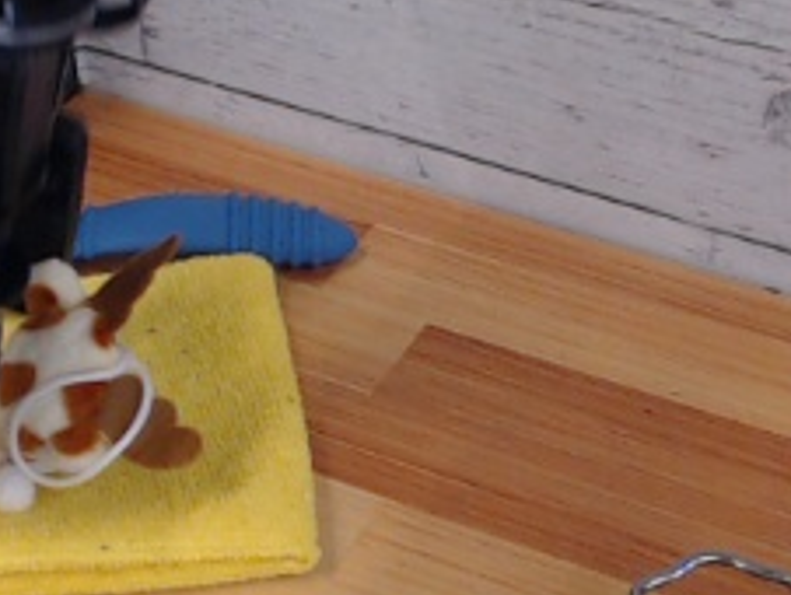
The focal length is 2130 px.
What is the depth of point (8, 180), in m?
0.422
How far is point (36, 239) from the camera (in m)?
0.489
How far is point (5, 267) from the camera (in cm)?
49.7
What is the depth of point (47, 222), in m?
0.484
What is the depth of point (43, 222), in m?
0.485
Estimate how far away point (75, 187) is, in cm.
47.7
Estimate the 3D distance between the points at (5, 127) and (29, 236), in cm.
7.8
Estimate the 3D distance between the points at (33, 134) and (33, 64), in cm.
2.3
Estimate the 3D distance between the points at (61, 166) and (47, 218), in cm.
1.7
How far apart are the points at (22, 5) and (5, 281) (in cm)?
11.8
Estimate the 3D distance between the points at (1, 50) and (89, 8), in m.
0.019
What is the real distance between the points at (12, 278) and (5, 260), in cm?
0.5
